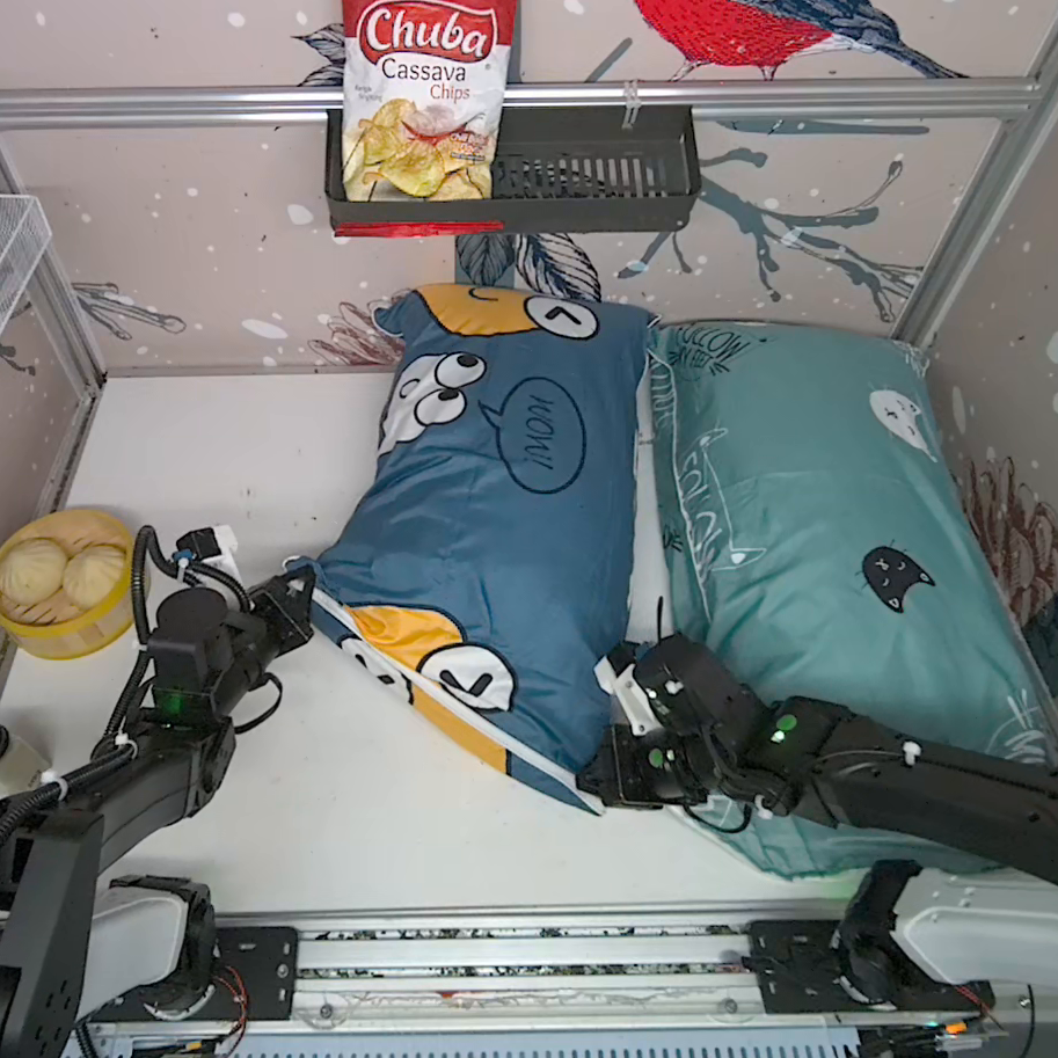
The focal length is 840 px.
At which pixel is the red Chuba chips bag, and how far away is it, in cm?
(429, 43), 84.5 cm
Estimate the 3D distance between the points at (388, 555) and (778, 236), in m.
0.686
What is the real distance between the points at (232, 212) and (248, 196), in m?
0.034
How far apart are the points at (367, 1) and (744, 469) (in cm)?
63.0
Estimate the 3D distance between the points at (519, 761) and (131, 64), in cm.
84.8
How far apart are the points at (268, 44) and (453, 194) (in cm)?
27.0
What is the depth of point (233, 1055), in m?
0.709
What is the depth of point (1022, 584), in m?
1.006
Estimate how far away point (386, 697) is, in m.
0.896
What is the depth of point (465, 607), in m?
0.844
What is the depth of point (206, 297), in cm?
118.6
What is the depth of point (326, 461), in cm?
113.4
